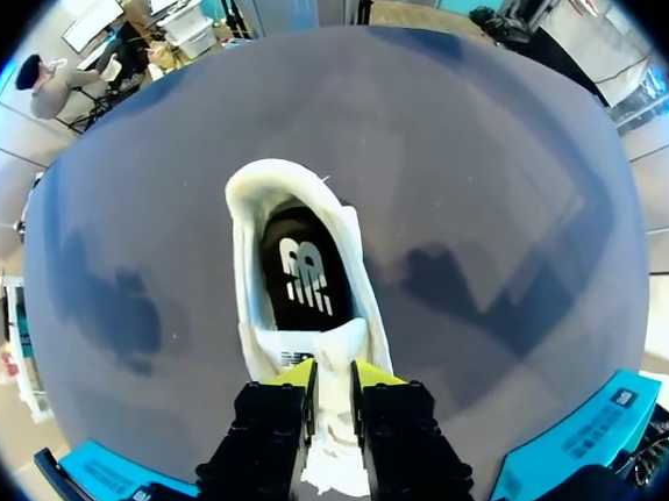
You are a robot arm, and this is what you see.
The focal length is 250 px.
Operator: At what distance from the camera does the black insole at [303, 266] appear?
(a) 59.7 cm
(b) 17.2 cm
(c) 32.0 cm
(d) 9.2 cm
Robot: (b)
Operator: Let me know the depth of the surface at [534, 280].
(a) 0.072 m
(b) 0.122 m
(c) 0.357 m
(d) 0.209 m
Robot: (d)
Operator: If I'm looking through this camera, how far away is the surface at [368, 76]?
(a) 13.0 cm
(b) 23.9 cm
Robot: (b)
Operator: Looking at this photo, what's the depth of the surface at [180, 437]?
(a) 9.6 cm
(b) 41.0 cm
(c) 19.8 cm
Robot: (c)
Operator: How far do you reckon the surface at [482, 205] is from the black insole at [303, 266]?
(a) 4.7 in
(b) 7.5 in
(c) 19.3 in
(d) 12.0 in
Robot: (b)
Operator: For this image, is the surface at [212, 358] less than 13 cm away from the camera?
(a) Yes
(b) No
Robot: (b)
